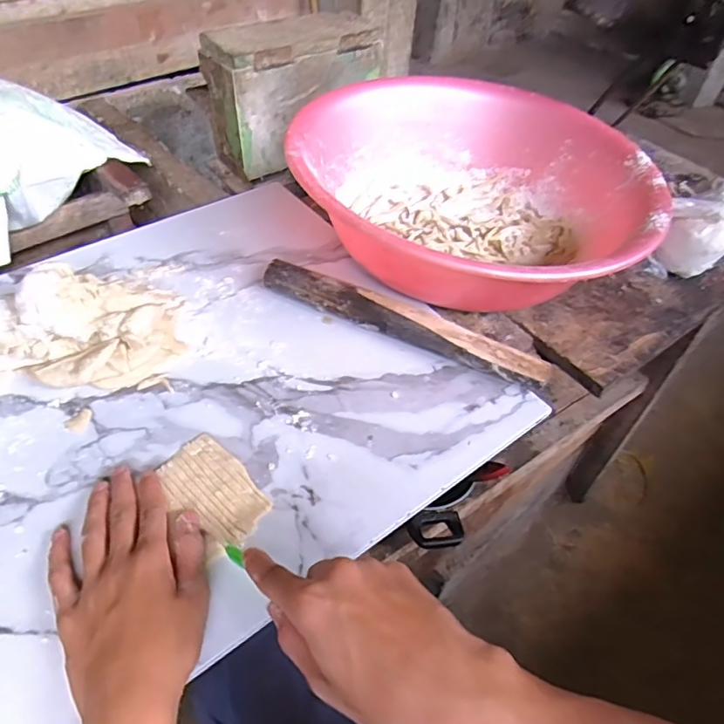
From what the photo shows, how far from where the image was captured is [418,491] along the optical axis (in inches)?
16.56

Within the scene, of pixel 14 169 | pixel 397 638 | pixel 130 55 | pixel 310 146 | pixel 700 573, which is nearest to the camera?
pixel 397 638

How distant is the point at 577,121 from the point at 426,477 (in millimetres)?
524

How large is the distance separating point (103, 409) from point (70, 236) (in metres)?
0.872

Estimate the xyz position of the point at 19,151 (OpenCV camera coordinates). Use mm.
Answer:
(-612, -377, 927)

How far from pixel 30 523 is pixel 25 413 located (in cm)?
11.3

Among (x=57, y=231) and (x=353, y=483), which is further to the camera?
(x=57, y=231)

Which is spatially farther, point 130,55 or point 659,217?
point 130,55

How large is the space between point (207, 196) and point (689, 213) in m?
0.897

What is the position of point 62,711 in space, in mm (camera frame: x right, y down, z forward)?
(-183, 213, 316)

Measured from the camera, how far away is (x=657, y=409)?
5.175 ft

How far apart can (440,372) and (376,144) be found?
368mm

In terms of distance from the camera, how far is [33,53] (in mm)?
1345

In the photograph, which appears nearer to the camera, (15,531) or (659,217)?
(15,531)

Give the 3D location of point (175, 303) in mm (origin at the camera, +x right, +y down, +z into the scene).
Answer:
(-200, -63, 558)

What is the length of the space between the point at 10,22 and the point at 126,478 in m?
1.453

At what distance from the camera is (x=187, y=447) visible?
17.33 inches

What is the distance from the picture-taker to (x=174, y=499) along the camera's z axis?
407mm

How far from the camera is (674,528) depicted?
4.349 feet

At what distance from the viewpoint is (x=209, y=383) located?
19.30 inches

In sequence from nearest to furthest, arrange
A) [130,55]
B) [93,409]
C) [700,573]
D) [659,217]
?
[93,409] → [659,217] → [700,573] → [130,55]

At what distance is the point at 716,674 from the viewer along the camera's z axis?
1.145 m

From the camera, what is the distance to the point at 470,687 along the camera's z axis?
0.246 metres
